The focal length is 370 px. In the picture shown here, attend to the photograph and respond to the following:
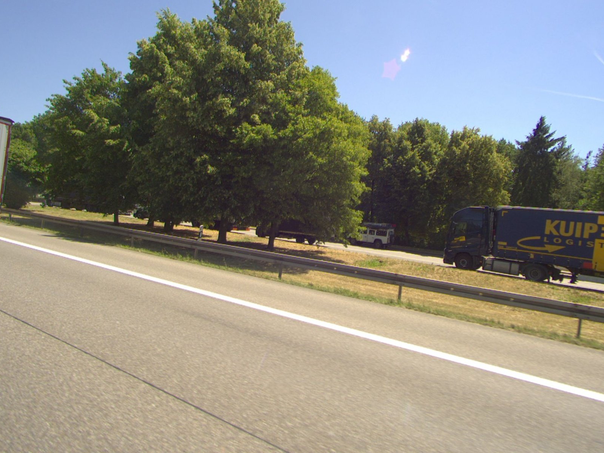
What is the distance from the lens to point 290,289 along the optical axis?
10.1 meters

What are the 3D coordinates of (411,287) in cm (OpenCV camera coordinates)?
(288, 153, 966)

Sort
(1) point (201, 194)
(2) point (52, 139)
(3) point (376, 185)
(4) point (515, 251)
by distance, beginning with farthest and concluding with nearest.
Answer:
(3) point (376, 185) → (2) point (52, 139) → (4) point (515, 251) → (1) point (201, 194)

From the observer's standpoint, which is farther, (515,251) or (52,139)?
(52,139)

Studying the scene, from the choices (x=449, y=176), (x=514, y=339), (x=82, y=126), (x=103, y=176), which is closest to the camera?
(x=514, y=339)

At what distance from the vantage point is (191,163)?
19.3 m

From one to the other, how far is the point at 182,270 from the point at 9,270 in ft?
13.6

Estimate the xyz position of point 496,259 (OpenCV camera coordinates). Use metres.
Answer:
(11.44, 1.87, 21.47)

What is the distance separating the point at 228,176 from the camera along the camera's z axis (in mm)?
23122

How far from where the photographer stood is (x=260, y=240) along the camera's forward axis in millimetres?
29521

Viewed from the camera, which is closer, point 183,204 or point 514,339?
point 514,339

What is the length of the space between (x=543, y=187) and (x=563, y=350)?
2644 inches

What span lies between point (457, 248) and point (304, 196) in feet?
32.9

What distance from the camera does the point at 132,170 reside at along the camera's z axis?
23065 mm

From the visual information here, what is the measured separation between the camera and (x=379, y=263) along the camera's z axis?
22.5 m

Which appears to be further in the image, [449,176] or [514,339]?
[449,176]

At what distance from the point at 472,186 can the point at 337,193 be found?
19814mm

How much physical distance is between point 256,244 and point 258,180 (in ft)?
30.8

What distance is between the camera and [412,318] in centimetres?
808

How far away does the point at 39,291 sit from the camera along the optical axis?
6.44 metres

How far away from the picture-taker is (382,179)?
40.9 meters

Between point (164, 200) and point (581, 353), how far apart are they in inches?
713

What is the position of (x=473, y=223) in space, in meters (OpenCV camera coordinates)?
(10.37, -0.15, 22.18)
